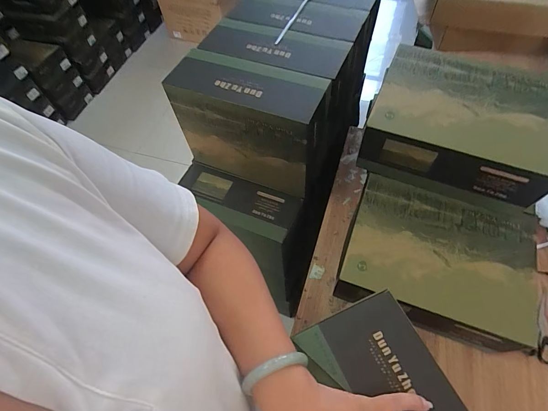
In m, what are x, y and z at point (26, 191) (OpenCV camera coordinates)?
(-0.154, -0.009, 0.193)

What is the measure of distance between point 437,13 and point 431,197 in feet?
2.38

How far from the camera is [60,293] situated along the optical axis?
180 millimetres

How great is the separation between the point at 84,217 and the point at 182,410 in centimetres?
14.8

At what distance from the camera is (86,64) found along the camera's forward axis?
2.11 meters

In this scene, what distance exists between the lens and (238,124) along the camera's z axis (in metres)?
0.65

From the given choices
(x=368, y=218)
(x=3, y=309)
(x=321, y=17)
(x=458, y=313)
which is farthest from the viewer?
(x=321, y=17)

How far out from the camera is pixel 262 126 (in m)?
0.61

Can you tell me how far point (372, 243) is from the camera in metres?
0.60

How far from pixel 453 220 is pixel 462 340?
227 millimetres

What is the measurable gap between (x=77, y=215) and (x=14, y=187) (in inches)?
1.50

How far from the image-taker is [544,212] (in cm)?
73.3

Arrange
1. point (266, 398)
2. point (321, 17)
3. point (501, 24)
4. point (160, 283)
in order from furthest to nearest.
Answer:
point (501, 24) > point (321, 17) > point (266, 398) > point (160, 283)

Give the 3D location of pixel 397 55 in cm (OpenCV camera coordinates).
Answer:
(26.0, -31.6, 65.5)

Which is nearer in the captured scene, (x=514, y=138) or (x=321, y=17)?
(x=514, y=138)

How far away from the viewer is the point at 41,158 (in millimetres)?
207

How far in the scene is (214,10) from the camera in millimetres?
2144

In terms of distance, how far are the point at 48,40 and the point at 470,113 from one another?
2.38m

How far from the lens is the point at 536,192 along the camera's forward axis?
53.4 centimetres

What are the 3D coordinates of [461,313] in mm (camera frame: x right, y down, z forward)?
(317, 183, 525)

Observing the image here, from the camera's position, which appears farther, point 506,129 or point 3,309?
point 506,129

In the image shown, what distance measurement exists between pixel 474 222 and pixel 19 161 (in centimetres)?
69.2

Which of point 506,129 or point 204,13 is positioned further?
point 204,13
